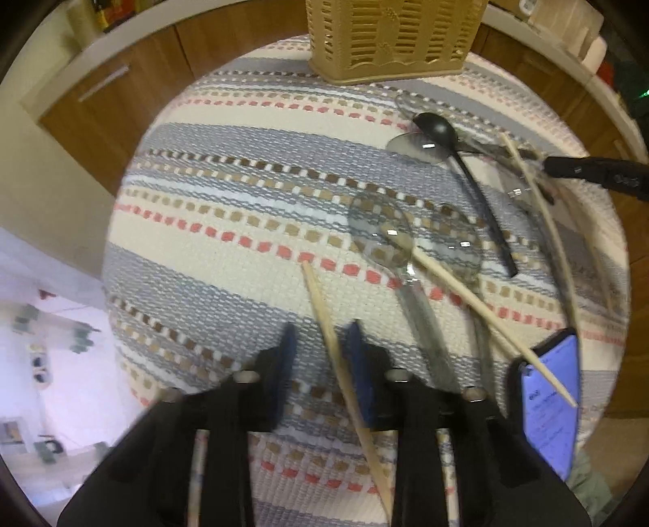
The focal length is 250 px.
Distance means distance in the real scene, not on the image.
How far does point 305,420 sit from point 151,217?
0.17 m

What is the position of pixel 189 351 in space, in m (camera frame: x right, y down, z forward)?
(-0.079, 0.049, 0.125)

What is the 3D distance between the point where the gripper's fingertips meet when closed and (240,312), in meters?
0.05

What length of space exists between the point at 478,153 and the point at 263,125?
174 millimetres

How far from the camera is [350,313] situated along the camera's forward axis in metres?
0.13

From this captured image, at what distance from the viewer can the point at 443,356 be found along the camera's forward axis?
122 millimetres

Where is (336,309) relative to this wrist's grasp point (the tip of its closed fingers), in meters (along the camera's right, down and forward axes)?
(0.006, -0.013, 0.001)

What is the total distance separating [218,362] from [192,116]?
0.21 metres

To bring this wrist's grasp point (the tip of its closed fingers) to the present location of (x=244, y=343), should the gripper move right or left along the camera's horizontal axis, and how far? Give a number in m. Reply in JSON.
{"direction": "left", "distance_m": 0.043}

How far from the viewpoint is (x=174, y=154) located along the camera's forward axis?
0.547 ft

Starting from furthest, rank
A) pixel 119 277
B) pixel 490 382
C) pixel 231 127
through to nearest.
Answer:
pixel 231 127 → pixel 119 277 → pixel 490 382

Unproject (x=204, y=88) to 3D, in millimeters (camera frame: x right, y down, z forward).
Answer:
(-127, -191, 191)

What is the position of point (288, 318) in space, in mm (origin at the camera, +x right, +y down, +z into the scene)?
(-19, 27, 131)

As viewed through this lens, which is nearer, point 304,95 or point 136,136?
point 304,95

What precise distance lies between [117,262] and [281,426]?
6.45 inches

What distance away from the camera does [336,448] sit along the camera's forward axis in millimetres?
110

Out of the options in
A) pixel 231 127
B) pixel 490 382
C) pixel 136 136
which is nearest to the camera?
pixel 490 382

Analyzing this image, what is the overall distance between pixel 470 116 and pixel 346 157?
0.14 metres

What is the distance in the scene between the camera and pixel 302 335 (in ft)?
0.42

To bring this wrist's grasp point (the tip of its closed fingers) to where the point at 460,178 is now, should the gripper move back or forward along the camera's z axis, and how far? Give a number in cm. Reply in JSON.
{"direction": "forward", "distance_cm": 2.3}

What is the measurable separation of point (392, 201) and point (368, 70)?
0.465 feet

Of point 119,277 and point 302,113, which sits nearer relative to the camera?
point 119,277

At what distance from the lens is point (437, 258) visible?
13.8 centimetres

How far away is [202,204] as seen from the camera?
0.15 meters

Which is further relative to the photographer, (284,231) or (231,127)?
(231,127)

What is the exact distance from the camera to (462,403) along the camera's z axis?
0.208ft

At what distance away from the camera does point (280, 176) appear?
0.15 meters
